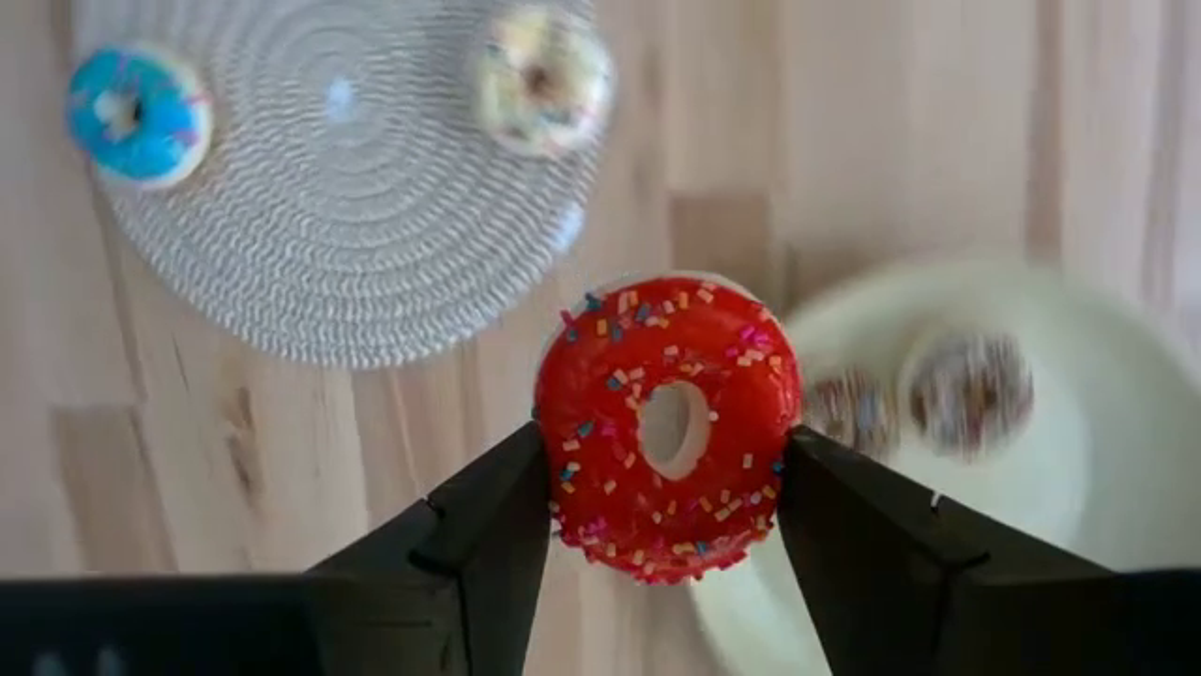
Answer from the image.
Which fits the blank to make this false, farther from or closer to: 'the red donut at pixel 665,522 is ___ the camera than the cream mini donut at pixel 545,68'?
farther from
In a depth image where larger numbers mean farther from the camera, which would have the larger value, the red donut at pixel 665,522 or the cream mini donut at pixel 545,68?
the cream mini donut
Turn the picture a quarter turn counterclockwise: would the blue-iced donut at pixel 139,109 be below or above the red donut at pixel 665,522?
below
